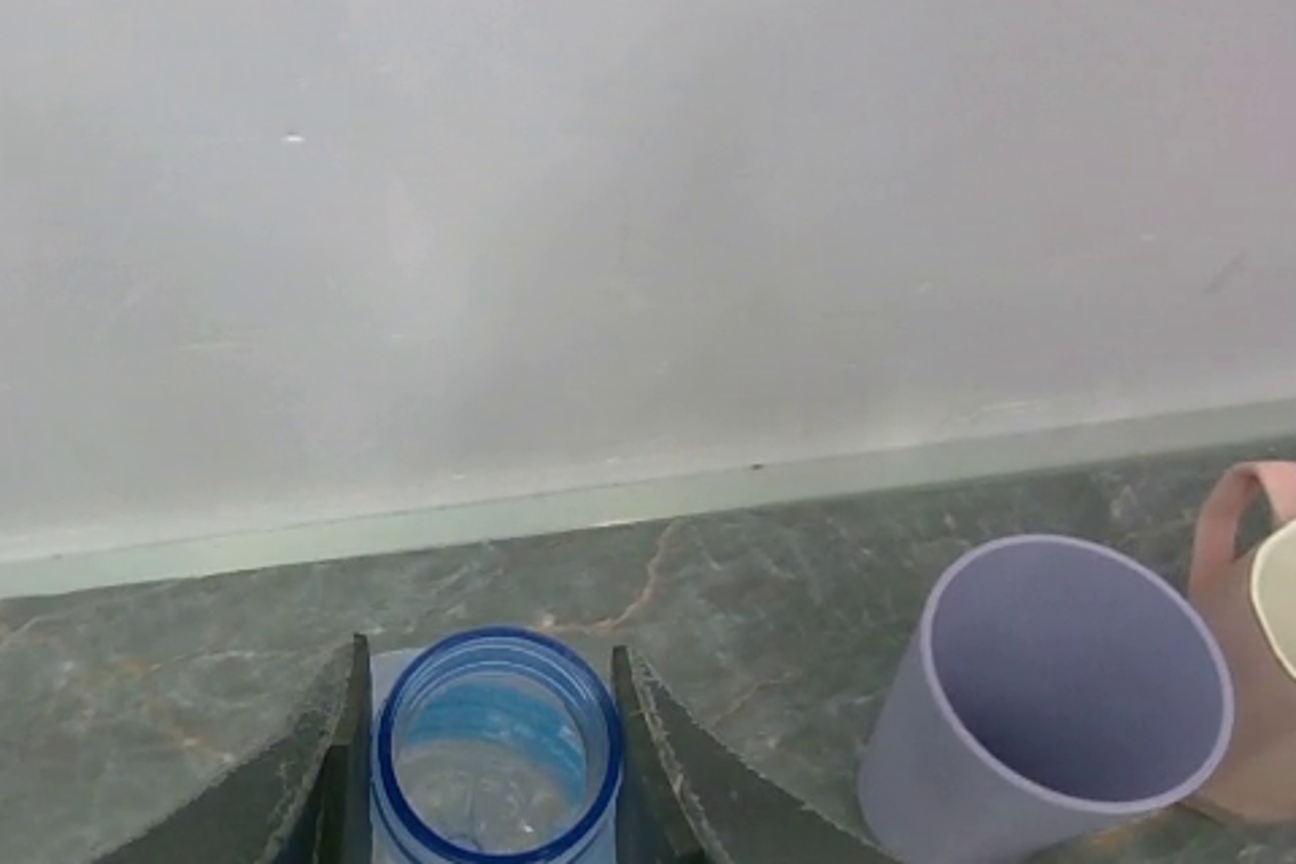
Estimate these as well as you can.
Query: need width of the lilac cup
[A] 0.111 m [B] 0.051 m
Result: [A] 0.111 m
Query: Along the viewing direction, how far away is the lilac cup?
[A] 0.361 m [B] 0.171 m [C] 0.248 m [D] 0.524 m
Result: [A] 0.361 m
